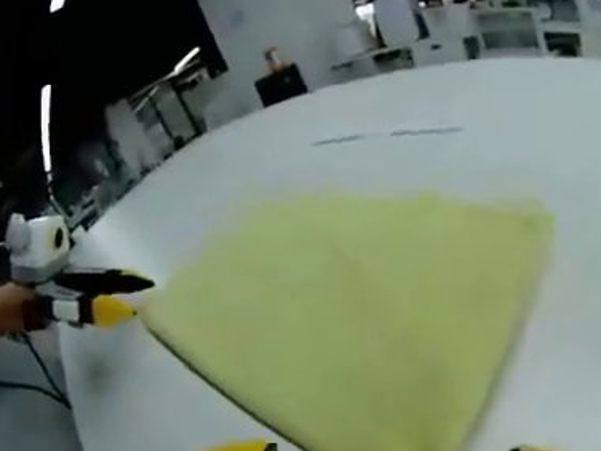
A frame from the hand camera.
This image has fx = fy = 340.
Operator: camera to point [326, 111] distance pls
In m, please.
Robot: 0.849 meters
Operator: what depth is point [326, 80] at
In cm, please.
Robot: 293.3 centimeters
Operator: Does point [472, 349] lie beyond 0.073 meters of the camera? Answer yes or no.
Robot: Yes
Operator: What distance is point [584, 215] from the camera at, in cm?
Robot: 18.9 centimeters
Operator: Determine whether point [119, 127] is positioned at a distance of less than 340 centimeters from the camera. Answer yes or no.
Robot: No
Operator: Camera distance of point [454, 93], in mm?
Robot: 572 millimeters
